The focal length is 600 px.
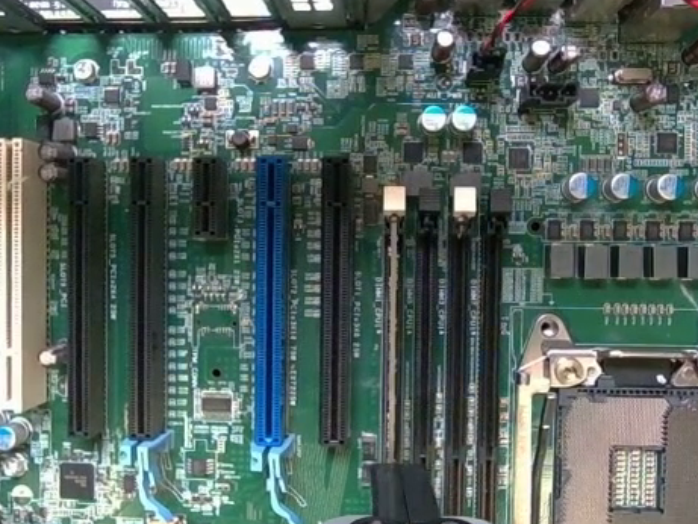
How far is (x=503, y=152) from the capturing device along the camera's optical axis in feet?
0.621

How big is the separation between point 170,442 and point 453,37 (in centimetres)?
15.8

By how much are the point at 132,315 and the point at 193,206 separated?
4.2 centimetres

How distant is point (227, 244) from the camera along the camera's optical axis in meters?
0.196

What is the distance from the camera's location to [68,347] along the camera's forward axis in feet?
0.630

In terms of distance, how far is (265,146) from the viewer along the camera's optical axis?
19.4 cm

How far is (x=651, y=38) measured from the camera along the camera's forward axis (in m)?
0.183

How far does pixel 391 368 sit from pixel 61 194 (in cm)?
12.3

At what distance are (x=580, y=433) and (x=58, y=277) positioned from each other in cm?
17.7

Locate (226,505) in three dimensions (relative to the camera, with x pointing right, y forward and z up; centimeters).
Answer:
(-4.1, 19.7, -8.0)

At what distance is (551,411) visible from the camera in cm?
18.8

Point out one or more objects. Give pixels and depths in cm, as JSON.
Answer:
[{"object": "CPU socket", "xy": [635, 473], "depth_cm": 18.7}]

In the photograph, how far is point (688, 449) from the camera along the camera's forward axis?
185mm

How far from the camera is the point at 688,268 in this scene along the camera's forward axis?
0.180 meters

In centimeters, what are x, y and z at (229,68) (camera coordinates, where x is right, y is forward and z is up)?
(-3.9, 19.5, 6.3)

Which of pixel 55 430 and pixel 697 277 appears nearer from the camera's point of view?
pixel 697 277
